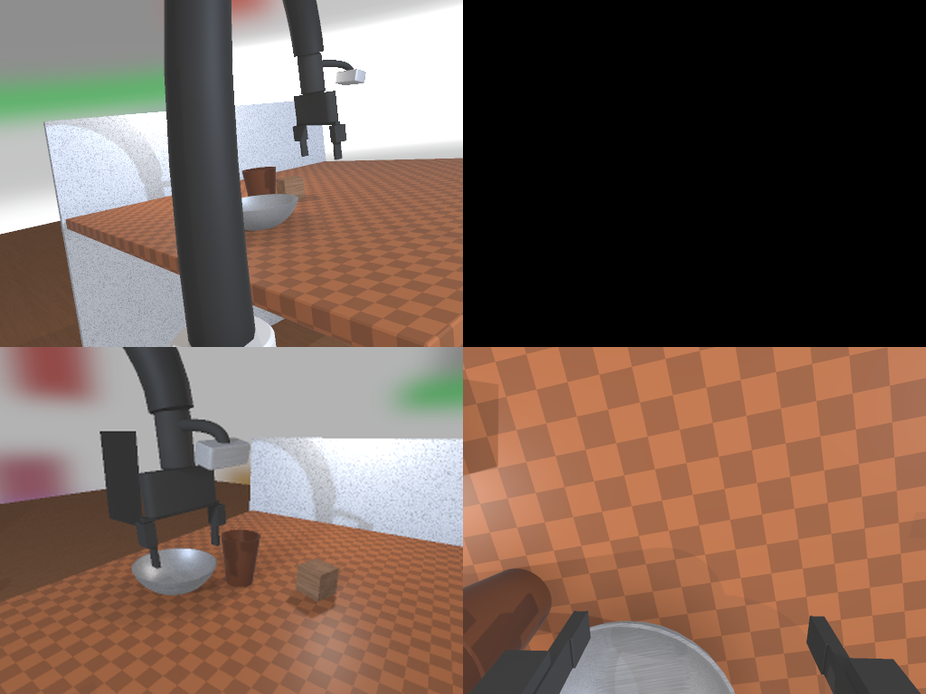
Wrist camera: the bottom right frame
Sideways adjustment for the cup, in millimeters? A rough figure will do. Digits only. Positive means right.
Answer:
-128
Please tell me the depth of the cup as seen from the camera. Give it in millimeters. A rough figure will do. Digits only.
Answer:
217
